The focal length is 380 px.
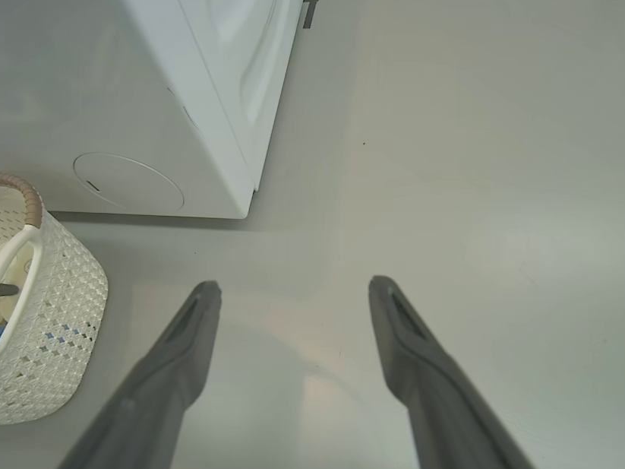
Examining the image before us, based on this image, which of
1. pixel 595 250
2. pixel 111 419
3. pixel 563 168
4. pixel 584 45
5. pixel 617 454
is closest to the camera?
pixel 111 419

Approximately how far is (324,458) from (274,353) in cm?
9.8

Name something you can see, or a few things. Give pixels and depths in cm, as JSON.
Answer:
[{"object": "washing machine", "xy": [175, 83], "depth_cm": 24.5}, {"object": "grey floor", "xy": [493, 196], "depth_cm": 39.7}]

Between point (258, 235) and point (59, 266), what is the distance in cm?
19.2

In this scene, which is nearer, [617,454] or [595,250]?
[617,454]

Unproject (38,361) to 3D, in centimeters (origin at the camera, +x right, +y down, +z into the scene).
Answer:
(-23.3, 10.8, 30.1)

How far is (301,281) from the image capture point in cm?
38.1

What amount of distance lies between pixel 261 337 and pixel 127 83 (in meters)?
0.243

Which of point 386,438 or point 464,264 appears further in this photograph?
point 464,264

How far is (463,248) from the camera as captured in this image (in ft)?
1.232

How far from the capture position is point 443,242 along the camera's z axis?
0.381 meters

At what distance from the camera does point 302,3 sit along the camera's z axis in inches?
23.22

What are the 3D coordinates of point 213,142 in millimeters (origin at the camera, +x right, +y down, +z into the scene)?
(-82, -76, 305)

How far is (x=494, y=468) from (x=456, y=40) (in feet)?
1.861

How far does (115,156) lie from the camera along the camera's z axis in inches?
12.33

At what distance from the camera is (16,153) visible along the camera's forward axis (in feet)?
1.075

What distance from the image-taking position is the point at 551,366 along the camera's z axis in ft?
1.042

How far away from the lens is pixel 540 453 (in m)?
0.289
